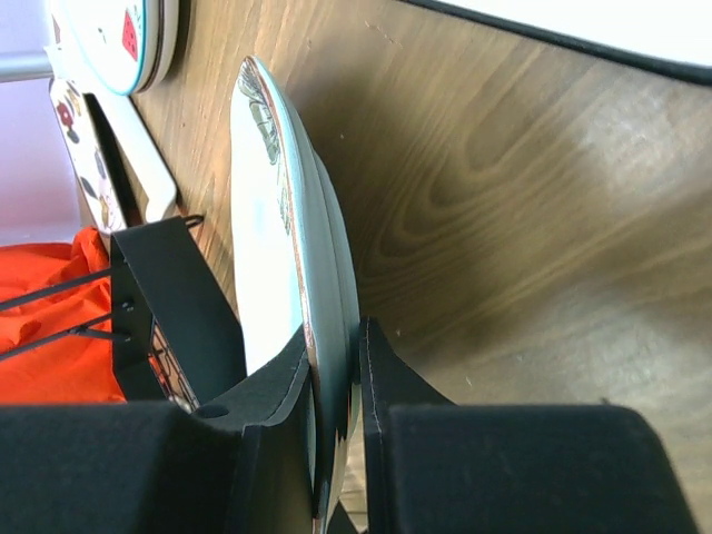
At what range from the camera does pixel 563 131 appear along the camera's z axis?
124 mm

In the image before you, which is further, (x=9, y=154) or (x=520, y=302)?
(x=9, y=154)

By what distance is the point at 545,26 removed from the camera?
0.116 meters

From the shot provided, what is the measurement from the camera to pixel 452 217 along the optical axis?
16.4 cm

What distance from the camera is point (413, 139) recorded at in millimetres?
166

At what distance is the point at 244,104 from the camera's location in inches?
7.72

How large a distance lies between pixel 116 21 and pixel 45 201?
639mm

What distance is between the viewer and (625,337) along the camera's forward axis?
5.10 inches

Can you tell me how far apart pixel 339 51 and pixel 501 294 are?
11.8 cm

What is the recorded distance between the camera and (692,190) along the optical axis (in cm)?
10.6

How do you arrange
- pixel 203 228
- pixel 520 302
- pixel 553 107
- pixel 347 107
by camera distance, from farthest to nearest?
pixel 203 228, pixel 347 107, pixel 520 302, pixel 553 107

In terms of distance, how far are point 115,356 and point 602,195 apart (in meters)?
0.586

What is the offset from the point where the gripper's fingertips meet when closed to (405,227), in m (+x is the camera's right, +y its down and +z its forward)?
(0.026, -0.037, 0.036)

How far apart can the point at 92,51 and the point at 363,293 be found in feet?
1.057

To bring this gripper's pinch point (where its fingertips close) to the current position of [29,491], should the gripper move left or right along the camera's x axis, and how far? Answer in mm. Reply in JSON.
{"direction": "left", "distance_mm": 17}

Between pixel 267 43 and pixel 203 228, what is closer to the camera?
pixel 267 43

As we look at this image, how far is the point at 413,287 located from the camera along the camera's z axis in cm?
19.3

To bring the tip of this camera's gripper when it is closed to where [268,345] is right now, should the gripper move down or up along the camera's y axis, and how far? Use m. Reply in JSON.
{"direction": "down", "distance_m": 0.022}

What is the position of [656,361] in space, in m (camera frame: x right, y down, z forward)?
(0.086, 0.027, 0.125)

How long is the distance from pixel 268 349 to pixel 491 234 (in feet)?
0.457

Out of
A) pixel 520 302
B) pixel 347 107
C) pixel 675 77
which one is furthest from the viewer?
pixel 347 107

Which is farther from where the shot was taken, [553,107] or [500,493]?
[553,107]

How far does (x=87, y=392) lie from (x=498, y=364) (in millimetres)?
721

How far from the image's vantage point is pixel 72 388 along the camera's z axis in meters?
0.675

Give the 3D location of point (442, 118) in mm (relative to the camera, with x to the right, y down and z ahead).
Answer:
(29, -53, 153)

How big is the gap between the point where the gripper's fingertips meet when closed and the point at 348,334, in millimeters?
28

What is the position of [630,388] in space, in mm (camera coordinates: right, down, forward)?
(84, 37, 134)
